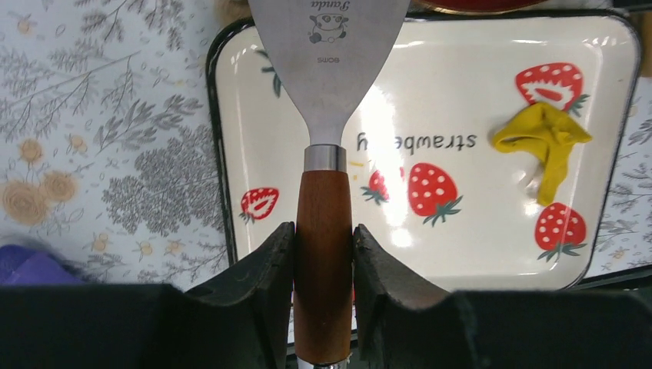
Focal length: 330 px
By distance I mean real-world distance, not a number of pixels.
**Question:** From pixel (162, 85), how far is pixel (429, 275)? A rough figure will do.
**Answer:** 31cm

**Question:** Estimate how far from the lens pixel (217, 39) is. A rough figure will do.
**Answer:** 26cm

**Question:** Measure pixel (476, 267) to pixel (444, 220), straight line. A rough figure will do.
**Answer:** 7cm

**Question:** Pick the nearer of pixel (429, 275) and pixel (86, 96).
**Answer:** pixel (86, 96)

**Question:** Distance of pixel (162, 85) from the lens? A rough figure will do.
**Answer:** 29cm

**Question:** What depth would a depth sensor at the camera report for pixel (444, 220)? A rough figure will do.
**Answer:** 32cm

